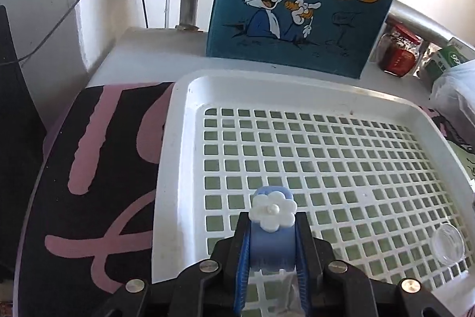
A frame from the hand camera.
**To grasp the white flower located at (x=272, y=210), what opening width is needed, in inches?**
0.7 in

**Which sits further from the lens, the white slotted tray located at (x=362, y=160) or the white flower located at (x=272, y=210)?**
The white slotted tray

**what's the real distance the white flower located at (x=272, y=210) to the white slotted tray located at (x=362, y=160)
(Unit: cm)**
15.5 cm

